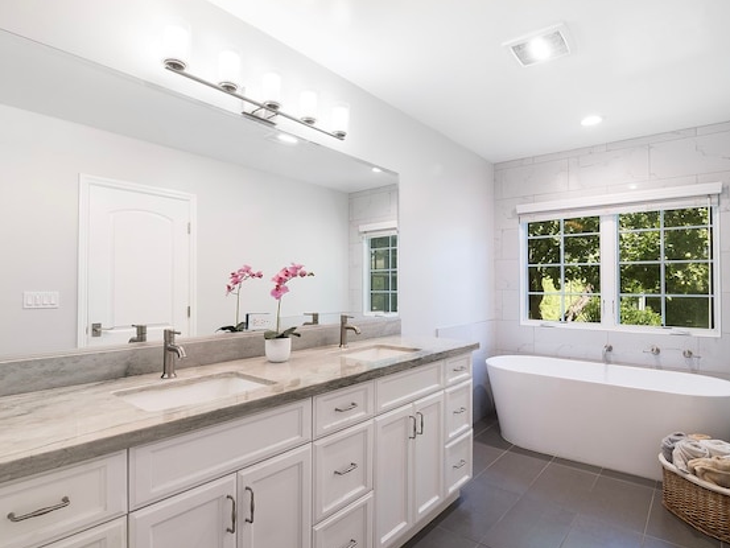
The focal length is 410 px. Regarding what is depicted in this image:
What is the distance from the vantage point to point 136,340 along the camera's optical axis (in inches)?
62.8

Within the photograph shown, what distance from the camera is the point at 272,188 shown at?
213 centimetres

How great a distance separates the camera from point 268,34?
81.2 inches

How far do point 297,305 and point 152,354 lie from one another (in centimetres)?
82

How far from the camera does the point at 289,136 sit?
217 centimetres

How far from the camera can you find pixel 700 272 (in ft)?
11.3

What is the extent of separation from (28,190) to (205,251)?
2.17 ft

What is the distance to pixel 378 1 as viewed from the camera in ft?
6.08

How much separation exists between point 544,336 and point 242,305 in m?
3.07

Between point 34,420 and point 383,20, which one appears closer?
point 34,420

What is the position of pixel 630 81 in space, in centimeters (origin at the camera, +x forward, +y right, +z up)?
(263, 163, 119)

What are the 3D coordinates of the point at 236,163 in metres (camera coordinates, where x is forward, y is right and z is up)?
(1.96, -0.62, 0.53)

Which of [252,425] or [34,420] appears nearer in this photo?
[34,420]

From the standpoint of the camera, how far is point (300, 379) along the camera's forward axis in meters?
1.56

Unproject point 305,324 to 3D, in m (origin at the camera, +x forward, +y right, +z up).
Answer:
(2.32, -0.34, -0.28)

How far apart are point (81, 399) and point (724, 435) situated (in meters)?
3.52

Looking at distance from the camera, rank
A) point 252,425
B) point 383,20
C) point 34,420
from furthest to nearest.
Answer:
point 383,20
point 252,425
point 34,420

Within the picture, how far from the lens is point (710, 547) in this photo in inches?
84.2

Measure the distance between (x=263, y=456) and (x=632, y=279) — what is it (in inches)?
142

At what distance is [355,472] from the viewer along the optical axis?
1701 millimetres

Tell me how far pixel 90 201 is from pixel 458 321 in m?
2.95

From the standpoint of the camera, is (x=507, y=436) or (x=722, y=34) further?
(x=507, y=436)

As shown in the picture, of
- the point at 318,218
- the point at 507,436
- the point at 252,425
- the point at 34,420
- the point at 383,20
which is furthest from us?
the point at 507,436
